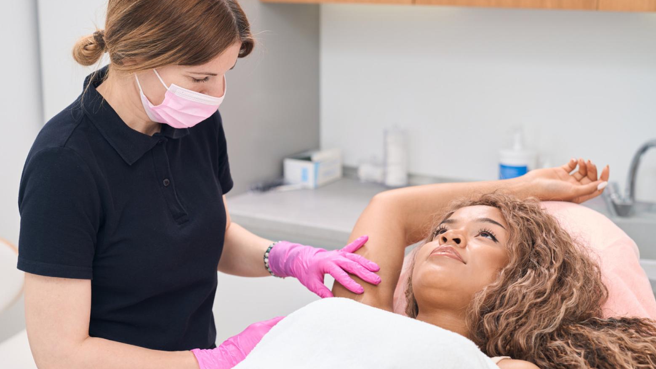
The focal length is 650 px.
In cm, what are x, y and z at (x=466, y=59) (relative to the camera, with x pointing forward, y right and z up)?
(246, 52, 47)

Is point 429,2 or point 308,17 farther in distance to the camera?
point 308,17

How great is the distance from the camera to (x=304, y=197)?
2.46 meters

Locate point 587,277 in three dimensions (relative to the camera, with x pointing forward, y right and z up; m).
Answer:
(1.27, 0.51, -0.18)

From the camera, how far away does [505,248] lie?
4.22ft

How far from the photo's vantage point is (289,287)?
195cm

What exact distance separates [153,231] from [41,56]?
1442mm

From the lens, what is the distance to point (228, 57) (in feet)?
3.93

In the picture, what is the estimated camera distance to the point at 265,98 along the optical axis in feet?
8.11

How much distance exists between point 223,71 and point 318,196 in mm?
1295

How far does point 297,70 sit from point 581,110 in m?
1.08

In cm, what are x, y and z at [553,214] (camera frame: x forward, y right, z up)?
(151, 52, -7)

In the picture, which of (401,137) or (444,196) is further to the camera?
(401,137)

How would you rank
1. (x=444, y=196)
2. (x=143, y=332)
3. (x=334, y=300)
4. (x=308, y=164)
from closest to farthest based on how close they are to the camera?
(x=334, y=300), (x=143, y=332), (x=444, y=196), (x=308, y=164)

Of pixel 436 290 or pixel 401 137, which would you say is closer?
pixel 436 290

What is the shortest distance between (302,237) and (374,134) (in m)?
0.72

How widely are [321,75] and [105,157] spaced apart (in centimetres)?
168

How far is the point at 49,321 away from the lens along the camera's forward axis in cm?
108

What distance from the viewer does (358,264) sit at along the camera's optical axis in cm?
137

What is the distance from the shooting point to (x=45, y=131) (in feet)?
3.73

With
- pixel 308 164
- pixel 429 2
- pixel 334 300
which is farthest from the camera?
pixel 308 164

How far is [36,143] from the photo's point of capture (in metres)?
1.12

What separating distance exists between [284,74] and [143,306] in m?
1.46
